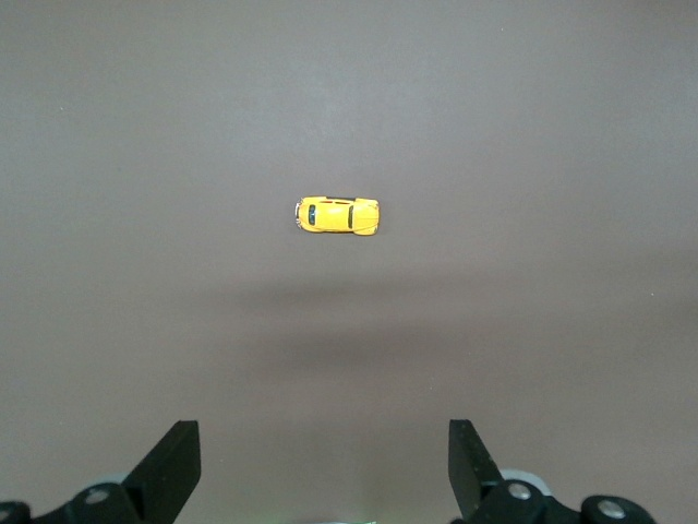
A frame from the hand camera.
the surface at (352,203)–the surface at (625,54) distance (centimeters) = 39.9
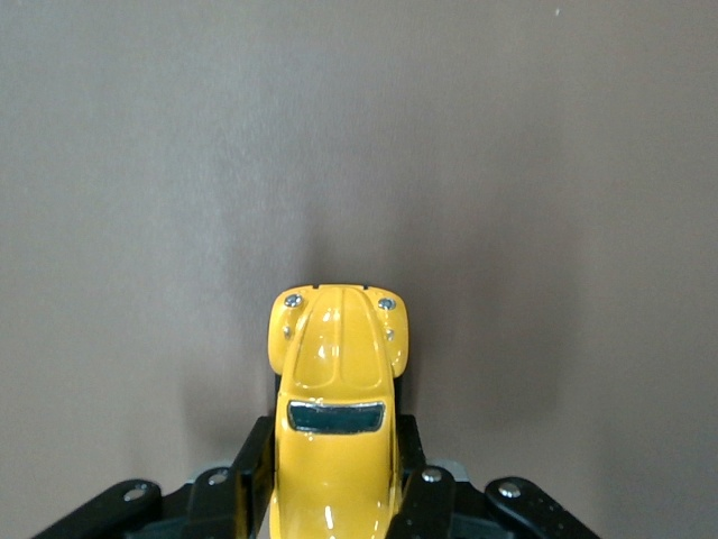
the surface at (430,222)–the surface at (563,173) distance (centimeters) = 5.2
